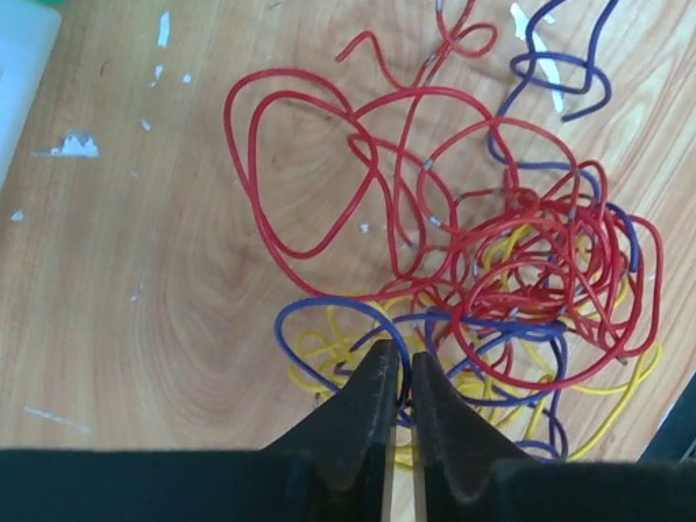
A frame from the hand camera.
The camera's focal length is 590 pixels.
**Question:** How far into the scene is pixel column 515, row 17, counting from the camera? Answer in cm. Roughly is fine.
**Answer:** 17cm

**Question:** In this picture, how far from the camera is pixel column 115, row 203? Answer in cm. Roughly is fine.
**Answer:** 18cm

**Question:** Is the gap between the camera and pixel column 341, row 421 smaller than 20cm? Write 1 for yes and 0 for no.
**Answer:** 1

**Question:** Is pixel column 240, row 70 further away from the camera than pixel column 643, row 341? Write 1 for yes and 0 for no.
**Answer:** 0

**Question:** How far does pixel column 23, row 194 lie from the point of view of this shot? Answer in cm. Roughly is fine.
**Answer:** 18cm

